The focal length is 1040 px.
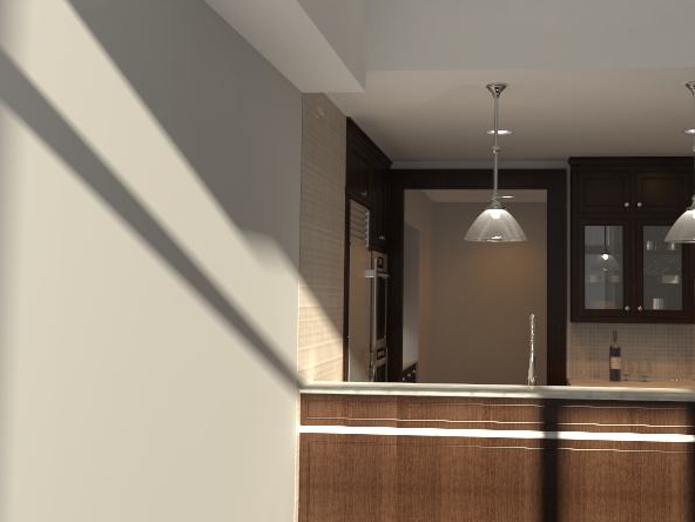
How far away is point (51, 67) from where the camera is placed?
233 cm

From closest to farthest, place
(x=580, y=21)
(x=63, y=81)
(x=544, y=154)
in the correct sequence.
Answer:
(x=63, y=81)
(x=580, y=21)
(x=544, y=154)

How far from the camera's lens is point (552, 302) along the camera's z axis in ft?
26.4

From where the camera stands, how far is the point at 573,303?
304 inches

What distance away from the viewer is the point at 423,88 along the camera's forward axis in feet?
17.4

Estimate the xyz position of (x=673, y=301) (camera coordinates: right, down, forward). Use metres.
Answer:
(2.43, 0.30, 7.61)

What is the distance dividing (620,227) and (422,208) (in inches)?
121

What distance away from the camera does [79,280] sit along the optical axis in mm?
2501

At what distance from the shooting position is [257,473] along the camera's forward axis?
420cm

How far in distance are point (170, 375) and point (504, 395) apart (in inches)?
82.4

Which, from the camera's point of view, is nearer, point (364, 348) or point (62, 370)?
point (62, 370)

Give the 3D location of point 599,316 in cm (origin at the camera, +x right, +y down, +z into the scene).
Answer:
(189, 42, 769)

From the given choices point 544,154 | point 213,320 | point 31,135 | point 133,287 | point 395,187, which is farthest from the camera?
point 395,187

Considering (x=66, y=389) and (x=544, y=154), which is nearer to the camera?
(x=66, y=389)

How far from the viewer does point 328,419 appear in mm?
4959

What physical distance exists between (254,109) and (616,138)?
3491 millimetres

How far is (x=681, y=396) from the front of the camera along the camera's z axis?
468 centimetres

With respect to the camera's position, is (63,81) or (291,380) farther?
(291,380)

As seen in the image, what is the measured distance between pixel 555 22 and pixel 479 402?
1810mm

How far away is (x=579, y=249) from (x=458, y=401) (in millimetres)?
3210

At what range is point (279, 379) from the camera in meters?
4.57

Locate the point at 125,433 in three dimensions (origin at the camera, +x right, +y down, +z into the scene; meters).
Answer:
(-0.59, 0.45, 2.80)

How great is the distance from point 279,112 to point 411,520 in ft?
6.50
